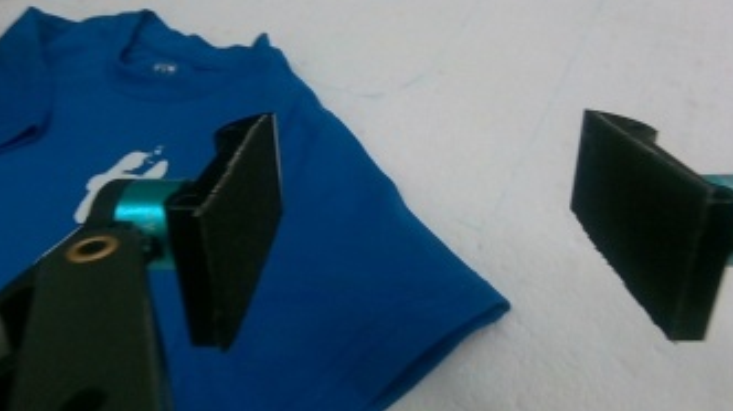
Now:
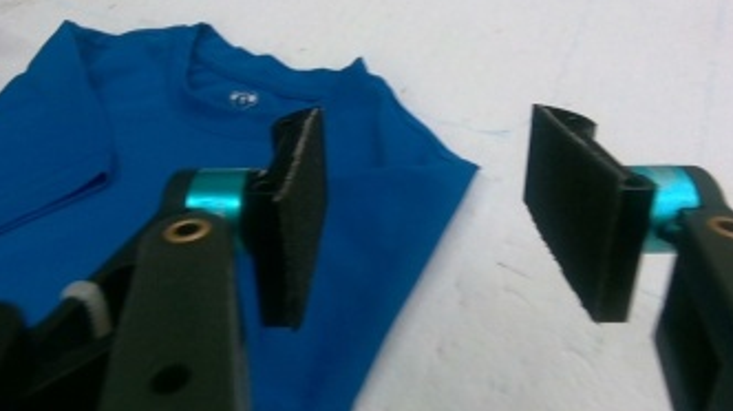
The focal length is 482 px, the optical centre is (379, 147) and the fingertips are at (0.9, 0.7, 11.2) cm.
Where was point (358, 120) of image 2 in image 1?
[252, 85]
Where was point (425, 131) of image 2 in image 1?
[308, 94]
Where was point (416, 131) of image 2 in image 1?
[299, 94]
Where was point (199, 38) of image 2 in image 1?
[143, 23]
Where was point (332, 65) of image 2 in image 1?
[245, 41]
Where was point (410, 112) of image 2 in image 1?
[300, 79]
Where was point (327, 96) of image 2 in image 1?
[233, 66]
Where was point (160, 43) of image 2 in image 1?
[108, 26]
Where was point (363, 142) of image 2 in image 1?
[252, 102]
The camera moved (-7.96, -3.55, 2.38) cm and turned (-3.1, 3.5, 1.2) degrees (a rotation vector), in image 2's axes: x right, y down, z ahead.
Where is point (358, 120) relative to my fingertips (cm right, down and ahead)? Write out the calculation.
In image 1: (252, 85)
Lens distortion: small
Without the rotation = (252, 85) rotated by (3.1, -3.5, -1.2) degrees = (217, 60)
Disparity in x = 217 − 358 = -141 px
Pixels from centre = 217 − 379 = -162 px
Depth = (focal length × move right − pixels from centre × move ahead) / disparity = (482 × (-7.96) − (-162) × 2.38) / (-141) = (-3836.72 − (-385.56)) / (-141) = -3451.16 / (-141) = 24.5 cm
Right of the camera = (x − centre x) × depth / focal length = (358 − 379) × 24.5 / 482 = -1.1 cm
Down from the camera = (y − centre y) × depth / focal length = (120 − 147) × 24.5 / 482 = -1.4 cm
From the fingertips = (right, down, depth) − fingertips = (-1.1, -1.4, 24.5) − (0.9, 0.7, 11.2) = (-2.0, -2.1, 13.3) cm
Between the fingers? no
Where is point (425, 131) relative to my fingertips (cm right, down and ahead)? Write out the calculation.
In image 1: (308, 94)
Lens distortion: small
Without the rotation = (308, 94) rotated by (3.1, -3.5, -1.2) degrees = (276, 69)
Disparity in x = 276 − 425 = -149 px
Pixels from centre = 276 − 379 = -103 px
Depth = (focal length × move right − pixels from centre × move ahead) / disparity = (482 × (-7.96) − (-103) × 2.38) / (-149) = (-3836.72 − (-245.14)) / (-149) = -3591.58 / (-149) = 24.1 cm
Right of the camera = (x − centre x) × depth / focal length = (425 − 379) × 24.1 / 482 = 2.3 cm
Down from the camera = (y − centre y) × depth / focal length = (131 − 147) × 24.1 / 482 = -0.8 cm
From the fingertips = (right, down, depth) − fingertips = (2.3, -0.8, 24.1) − (0.9, 0.7, 11.2) = (1.4, -1.5, 12.9) cm
Between the fingers? no
